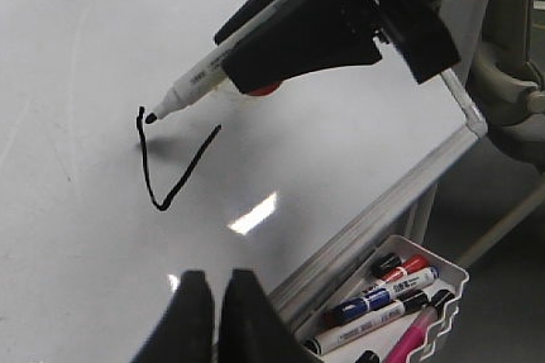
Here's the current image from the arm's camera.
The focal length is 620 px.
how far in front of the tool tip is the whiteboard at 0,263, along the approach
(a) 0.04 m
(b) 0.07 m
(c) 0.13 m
c
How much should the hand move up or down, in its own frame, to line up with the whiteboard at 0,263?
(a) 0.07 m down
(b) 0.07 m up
a
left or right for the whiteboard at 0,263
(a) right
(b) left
b
